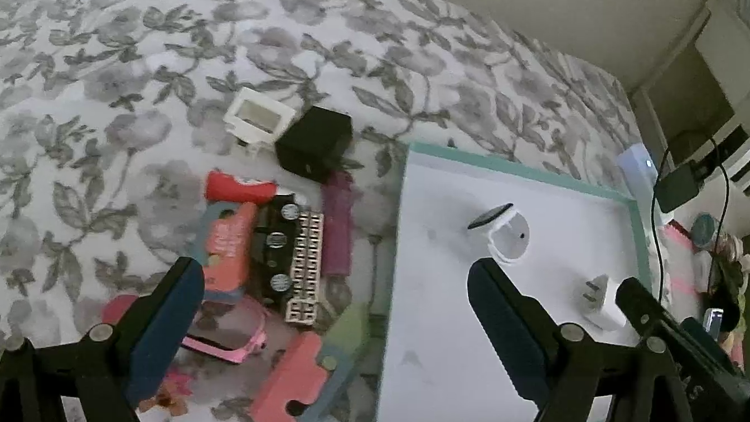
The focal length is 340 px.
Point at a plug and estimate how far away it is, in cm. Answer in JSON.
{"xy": [600, 302], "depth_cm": 21.6}
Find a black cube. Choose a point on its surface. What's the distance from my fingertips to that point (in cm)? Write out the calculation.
Where the fingertips would meet: pixel (333, 256), depth ≈ 13.1 cm
Black cube: pixel (315, 140), depth ≈ 25.3 cm
Forward = object depth − fingertip depth = 25.3 − 13.1 = 12.2 cm
Right of the fingertips ≈ -1.3 cm
Down from the fingertips ≈ -5.4 cm
Total distance = √(forward² + right² + down²) = √(12.2² + (-1.3)² + (-5.4)²) = 13.4 cm
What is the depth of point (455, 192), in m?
0.278
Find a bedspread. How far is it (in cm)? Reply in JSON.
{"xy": [84, 73], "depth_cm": 29.4}
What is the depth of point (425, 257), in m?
0.246
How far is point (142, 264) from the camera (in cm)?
21.5
